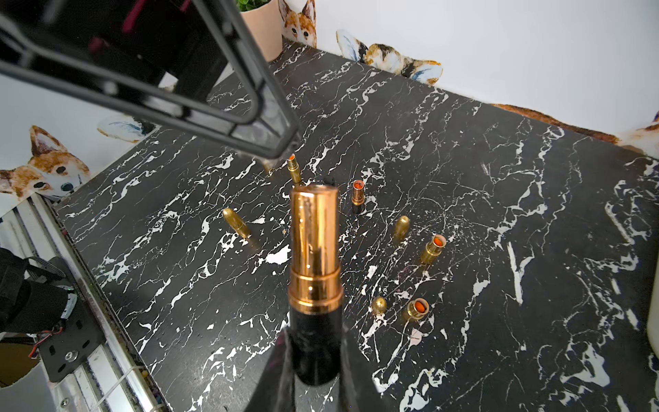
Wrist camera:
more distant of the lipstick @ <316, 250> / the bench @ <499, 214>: bench
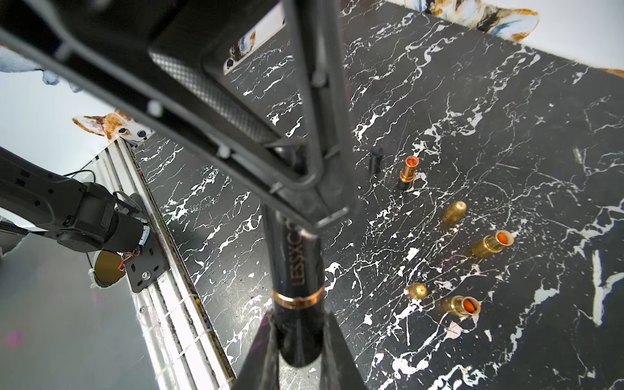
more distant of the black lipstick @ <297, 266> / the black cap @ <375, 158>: black cap
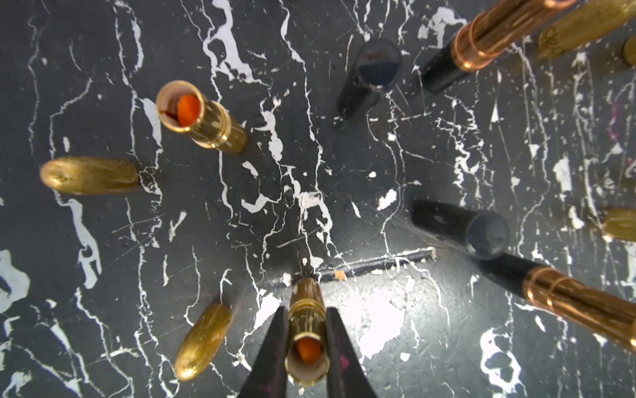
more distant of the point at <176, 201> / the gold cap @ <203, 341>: point at <176, 201>
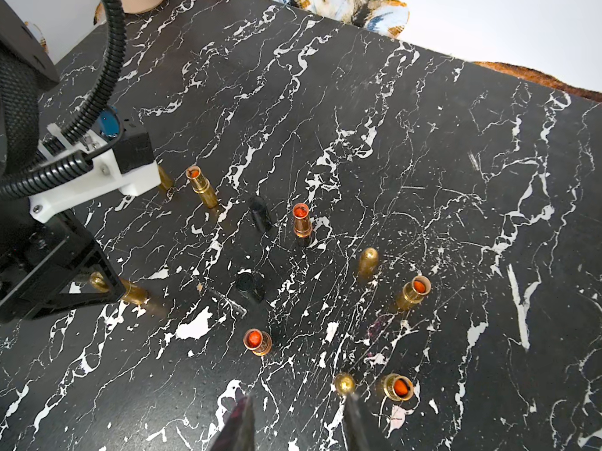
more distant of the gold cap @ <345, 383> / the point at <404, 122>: point at <404, 122>
